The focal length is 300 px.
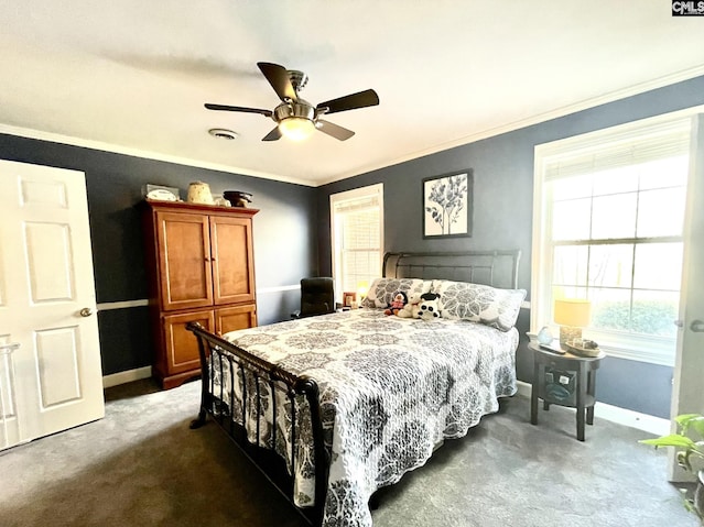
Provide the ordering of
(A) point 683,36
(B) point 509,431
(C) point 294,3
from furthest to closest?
(B) point 509,431 → (A) point 683,36 → (C) point 294,3

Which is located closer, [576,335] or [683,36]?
[683,36]

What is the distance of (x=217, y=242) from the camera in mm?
3438

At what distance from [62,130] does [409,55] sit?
3198 mm

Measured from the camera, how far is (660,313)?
2237 mm

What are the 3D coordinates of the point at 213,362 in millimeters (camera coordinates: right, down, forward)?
(-1043, 744, 2251)

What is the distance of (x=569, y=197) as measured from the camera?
104 inches

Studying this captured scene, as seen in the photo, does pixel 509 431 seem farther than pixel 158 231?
No

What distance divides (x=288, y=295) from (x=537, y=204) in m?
3.49

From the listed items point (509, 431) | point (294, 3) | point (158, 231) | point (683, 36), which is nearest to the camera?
point (294, 3)

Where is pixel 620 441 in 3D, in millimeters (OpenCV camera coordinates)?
(1887, 1253, 2101)

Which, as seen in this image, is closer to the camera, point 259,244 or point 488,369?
point 488,369

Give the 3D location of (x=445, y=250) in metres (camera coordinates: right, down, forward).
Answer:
(1.07, -0.15, 3.40)

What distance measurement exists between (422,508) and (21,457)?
107 inches

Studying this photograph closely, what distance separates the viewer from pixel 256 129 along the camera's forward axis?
280cm

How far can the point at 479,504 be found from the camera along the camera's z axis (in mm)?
1607

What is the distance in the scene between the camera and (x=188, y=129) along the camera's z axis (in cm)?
279

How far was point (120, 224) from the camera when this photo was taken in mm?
3283

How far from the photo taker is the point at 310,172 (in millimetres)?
4334

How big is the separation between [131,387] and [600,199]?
15.8 feet

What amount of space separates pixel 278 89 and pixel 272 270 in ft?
10.3

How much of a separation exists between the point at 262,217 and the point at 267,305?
1.30 meters

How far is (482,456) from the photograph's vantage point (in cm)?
199
